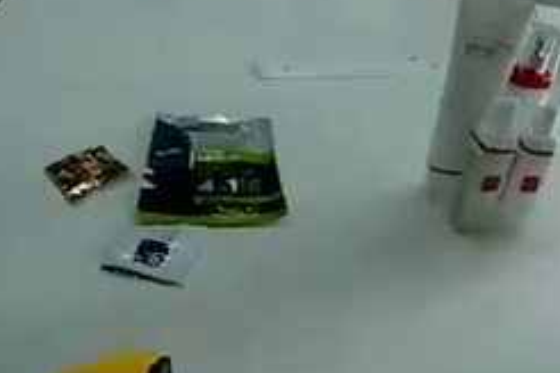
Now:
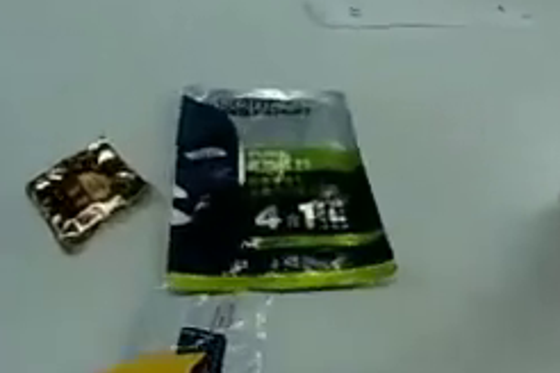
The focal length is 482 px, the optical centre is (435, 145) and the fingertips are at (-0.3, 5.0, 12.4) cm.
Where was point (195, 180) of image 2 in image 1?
[160, 166]
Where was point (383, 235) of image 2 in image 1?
[281, 196]
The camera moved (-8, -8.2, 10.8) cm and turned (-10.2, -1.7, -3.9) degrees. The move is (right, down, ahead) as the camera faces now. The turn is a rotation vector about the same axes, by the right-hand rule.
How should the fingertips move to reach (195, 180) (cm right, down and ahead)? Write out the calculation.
In image 1: (160, 166)
Lens distortion: large, but it has little effect on this depth
Corrected for the turn = (160, 166) rotated by (10.2, 1.7, 3.9) degrees = (178, 62)
Disparity in y = 62 − 180 = -118 px
Pixels from centre = 62 − 145 = -83 px
Depth = (focal length × move down − pixels from centre × move ahead) / disparity = (482 × (-8.2) − (-83) × 10.8) / (-118) = (-3952.4 − (-896.4)) / (-118) = -3056 / (-118) = 25.9 cm
Right of the camera ≈ -14.2 cm
Down from the camera ≈ 2.1 cm
Offset = (right, down, depth) − fingertips = (-14.2, 2.1, 25.9) − (-0.3, 5.0, 12.4) = (-13.9, -2.9, 13.5) cm
Between the fingers? no
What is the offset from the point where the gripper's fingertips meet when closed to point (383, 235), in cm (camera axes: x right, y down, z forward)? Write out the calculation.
In image 1: (281, 196)
Lens distortion: small
Corrected for the turn = (281, 196) rotated by (10.2, 1.7, 3.9) degrees = (297, 100)
Disparity in y = 100 − 235 = -135 px
Pixels from centre = 100 − 145 = -45 px
Depth = (focal length × move down − pixels from centre × move ahead) / disparity = (482 × (-8.2) − (-45) × 10.8) / (-135) = (-3952.4 − (-486)) / (-135) = -3466.4 / (-135) = 25.7 cm
Right of the camera = (x − centre x) × depth / focal length = (383 − 435) × 25.7 / 482 = -2.8 cm
Down from the camera = (y − centre y) × depth / focal length = (235 − 145) × 25.7 / 482 = 4.8 cm
Offset = (right, down, depth) − fingertips = (-2.8, 4.8, 25.7) − (-0.3, 5.0, 12.4) = (-2.5, -0.2, 13.3) cm
Between the fingers? no
